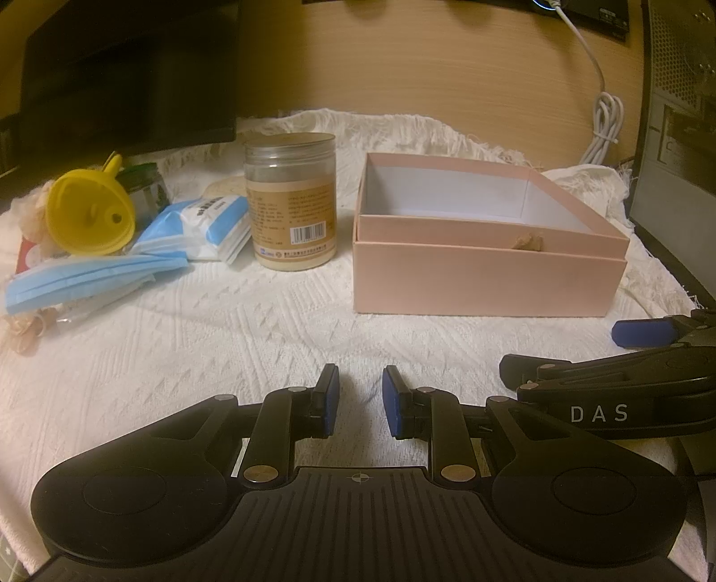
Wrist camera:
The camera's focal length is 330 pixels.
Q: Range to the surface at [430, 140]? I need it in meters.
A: Looks like 0.390 m.
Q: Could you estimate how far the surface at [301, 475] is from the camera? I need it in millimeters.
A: Depth: 61 mm.
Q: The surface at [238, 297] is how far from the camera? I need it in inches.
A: 9.4 in.
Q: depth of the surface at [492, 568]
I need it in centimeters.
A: The depth is 3.5 cm.
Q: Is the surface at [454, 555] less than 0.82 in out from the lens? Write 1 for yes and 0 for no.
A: 0
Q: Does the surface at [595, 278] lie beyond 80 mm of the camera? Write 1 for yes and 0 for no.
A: 1
